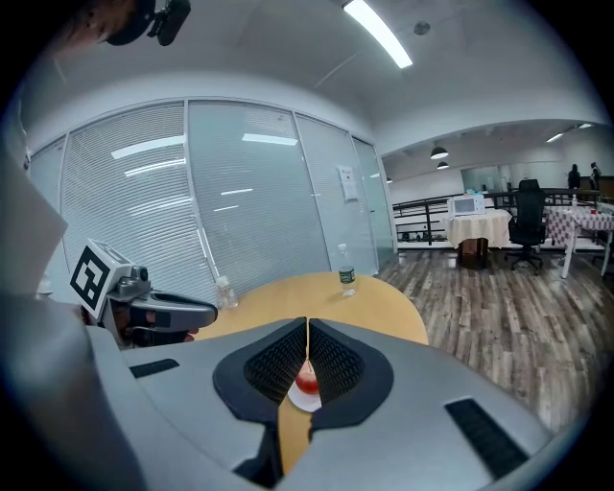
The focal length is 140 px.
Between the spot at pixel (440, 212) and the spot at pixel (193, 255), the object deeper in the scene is the spot at pixel (440, 212).
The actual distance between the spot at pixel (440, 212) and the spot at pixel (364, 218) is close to 179.1 cm.
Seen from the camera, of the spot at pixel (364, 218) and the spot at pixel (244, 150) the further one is the spot at pixel (364, 218).
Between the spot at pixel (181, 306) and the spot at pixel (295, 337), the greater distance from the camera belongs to the spot at pixel (181, 306).
